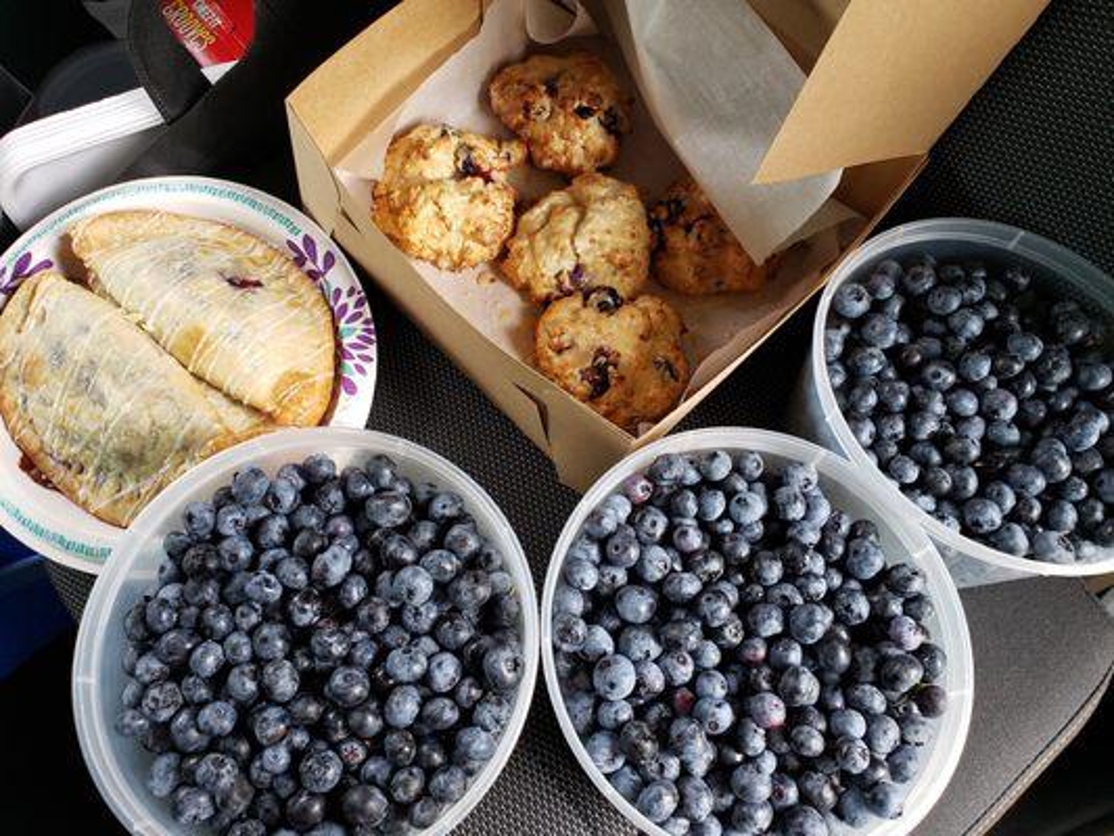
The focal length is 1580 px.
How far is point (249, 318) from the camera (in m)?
0.705
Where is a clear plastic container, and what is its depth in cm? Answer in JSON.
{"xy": [995, 256], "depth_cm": 70.6}
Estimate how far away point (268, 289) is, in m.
0.713
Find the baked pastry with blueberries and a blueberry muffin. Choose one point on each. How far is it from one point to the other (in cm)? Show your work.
Baked pastry with blueberries: at (615, 354), depth ≈ 69.4 cm
Blueberry muffin: at (448, 195), depth ≈ 71.5 cm
Gap across the image ≈ 10.4 cm
Depth gap = 71.5 - 69.4 = 2.1 cm
Total distance = √(gap across the image² + depth gap²) = √(10.4² + 2.1²) = 10.6 cm
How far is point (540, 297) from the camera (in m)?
0.723
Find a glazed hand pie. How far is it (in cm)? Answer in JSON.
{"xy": [218, 306], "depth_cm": 70.9}
